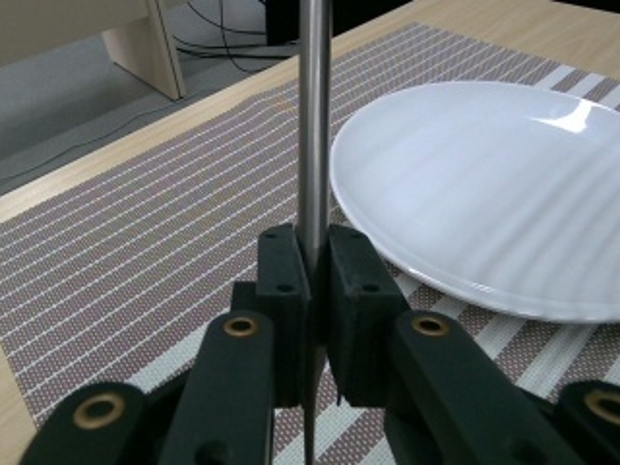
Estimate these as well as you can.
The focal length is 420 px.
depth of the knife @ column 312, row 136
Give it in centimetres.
Somewhere near 9.4 cm.

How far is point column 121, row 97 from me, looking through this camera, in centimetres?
Roughly 167.1 cm from the viewpoint.

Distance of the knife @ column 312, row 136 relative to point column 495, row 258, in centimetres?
Roughly 15.9 cm.

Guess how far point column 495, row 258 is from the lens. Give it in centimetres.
22.0 cm or so.

